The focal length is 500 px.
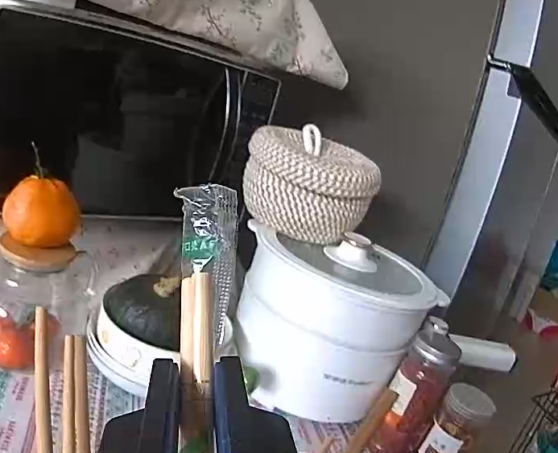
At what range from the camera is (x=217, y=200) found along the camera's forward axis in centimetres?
16.4

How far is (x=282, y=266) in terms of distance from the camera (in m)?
0.534

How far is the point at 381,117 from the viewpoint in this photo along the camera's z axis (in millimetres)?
876

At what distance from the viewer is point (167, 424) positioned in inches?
3.55

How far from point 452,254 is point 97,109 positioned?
0.582 metres

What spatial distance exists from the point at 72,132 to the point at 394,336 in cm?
45.2

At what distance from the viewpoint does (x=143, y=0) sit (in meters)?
0.537

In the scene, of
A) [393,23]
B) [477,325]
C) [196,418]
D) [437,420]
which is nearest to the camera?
[196,418]

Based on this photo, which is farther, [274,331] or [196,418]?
[274,331]

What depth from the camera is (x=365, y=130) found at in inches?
35.31

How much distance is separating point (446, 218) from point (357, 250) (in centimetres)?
27.3

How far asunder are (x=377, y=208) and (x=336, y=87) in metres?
0.230

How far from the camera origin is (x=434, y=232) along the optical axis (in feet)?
2.638

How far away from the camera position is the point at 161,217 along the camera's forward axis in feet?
2.380

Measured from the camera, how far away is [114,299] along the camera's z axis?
1.658ft

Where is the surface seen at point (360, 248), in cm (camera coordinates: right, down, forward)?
(9.9, 2.6, 59.3)

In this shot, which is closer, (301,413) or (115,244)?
(301,413)

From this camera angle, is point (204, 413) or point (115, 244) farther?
point (115, 244)

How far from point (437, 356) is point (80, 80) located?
522 millimetres

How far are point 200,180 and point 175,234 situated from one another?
0.106 meters

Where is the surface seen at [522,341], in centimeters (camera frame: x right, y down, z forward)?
(135.7, 60.1, 242.6)

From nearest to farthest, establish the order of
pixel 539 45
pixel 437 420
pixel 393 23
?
pixel 437 420
pixel 539 45
pixel 393 23

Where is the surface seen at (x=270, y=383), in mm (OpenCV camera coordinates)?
(-6, 180, 551)
